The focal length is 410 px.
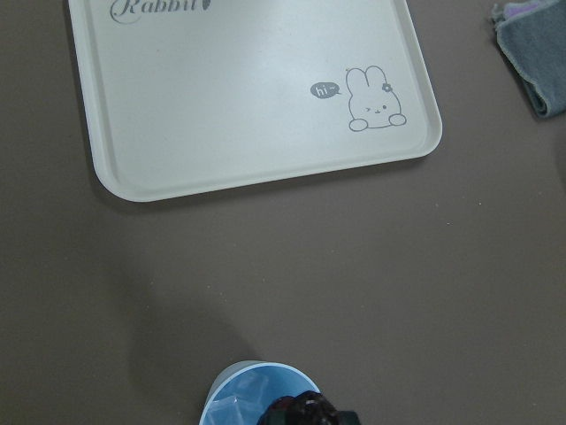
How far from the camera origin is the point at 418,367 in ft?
1.140

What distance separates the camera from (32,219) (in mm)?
300

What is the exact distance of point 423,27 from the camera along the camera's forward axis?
1.382 feet

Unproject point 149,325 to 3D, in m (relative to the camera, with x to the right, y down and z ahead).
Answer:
(-0.099, 0.082, 0.305)

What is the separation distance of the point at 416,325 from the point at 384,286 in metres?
0.044

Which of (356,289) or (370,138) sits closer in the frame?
(356,289)

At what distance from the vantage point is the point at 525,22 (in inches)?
17.41

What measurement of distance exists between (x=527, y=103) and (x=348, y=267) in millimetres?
273

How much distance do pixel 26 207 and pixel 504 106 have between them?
1.469 feet

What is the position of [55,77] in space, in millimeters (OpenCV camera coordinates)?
(-180, -108, 324)

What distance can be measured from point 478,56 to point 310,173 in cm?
23.8

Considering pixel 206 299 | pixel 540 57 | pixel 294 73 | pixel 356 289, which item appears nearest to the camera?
pixel 206 299

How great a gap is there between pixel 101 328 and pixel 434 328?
0.271 m

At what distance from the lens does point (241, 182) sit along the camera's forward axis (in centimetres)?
33.5

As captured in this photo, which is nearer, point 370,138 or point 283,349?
point 283,349

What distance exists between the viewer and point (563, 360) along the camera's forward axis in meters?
0.382

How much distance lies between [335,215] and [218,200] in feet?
0.331

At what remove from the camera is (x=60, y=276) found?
0.977ft

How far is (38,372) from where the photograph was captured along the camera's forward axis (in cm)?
28.3

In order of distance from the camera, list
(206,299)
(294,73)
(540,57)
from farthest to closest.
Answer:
(540,57), (294,73), (206,299)

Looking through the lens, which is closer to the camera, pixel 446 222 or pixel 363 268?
pixel 363 268

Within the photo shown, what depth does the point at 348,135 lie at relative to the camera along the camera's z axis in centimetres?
37.4

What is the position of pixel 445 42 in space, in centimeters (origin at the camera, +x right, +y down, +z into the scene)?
(16.7, -17.8, 42.4)
